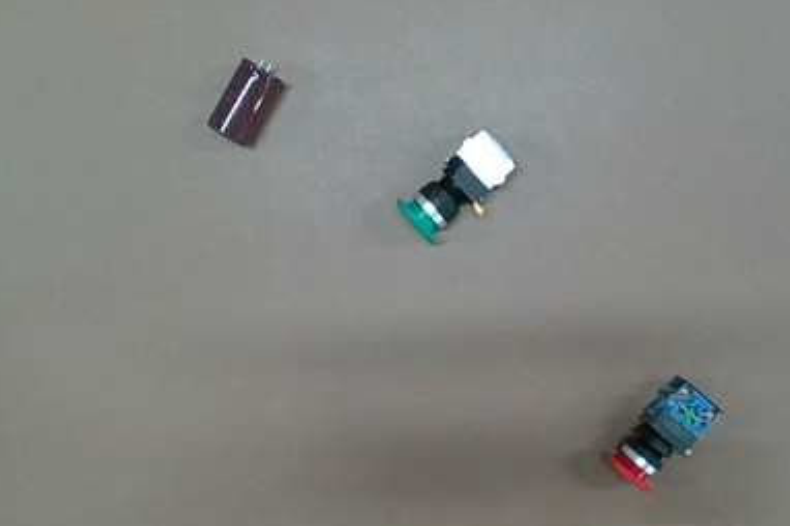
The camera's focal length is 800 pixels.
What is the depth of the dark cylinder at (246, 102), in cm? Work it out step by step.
Real size ≈ 5.6 cm
Edge pixels: (227, 138), (268, 64)
Size in the image = sqrt((268 - 227)^2 + (138 - 64)^2) = 85 px
Distance from the camera = focal length * real size / size in the image = 800 * 5.6 / 85 = 52.7 cm
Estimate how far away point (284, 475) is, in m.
0.593
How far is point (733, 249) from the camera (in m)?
0.550
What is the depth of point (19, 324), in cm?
58.5
